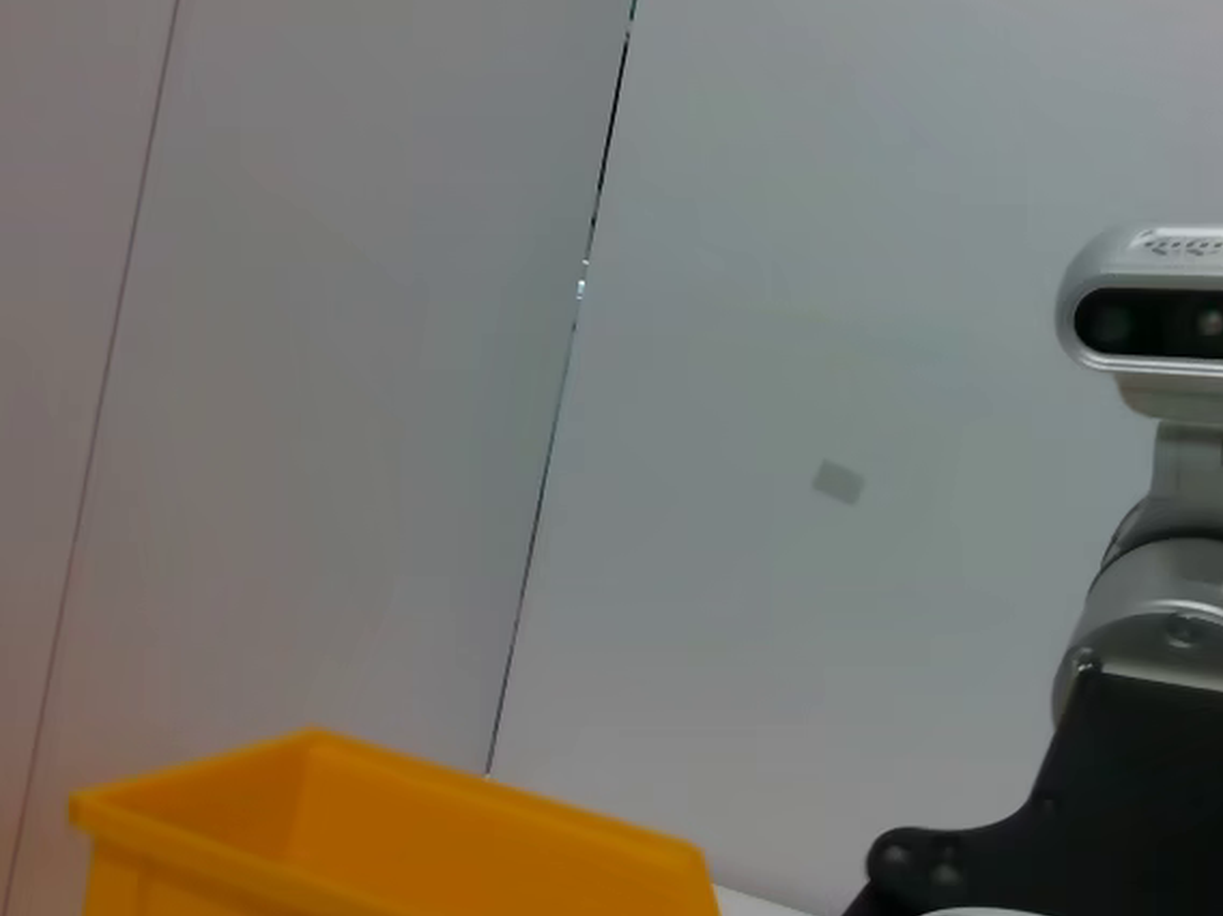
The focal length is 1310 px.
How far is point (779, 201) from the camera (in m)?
0.84
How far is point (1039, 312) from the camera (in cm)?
79.4
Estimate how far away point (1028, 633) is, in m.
0.79
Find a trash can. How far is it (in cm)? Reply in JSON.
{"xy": [390, 835], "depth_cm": 54.4}
